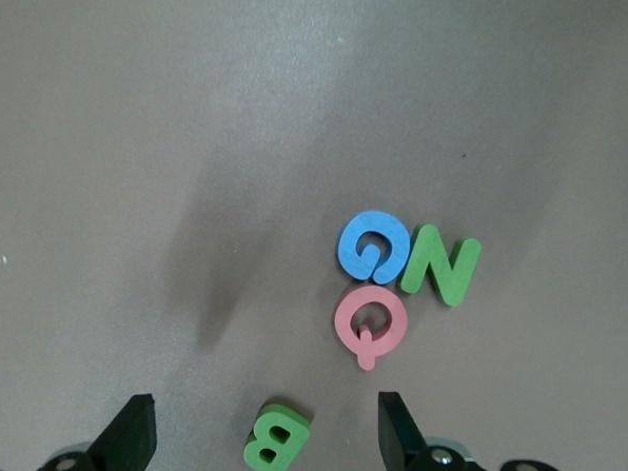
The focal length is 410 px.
[request] What is the Euclidean distance from the gripper fingertips to the small green letter at pixel (280, 434)? Measure in mm.
[reply] 37 millimeters.
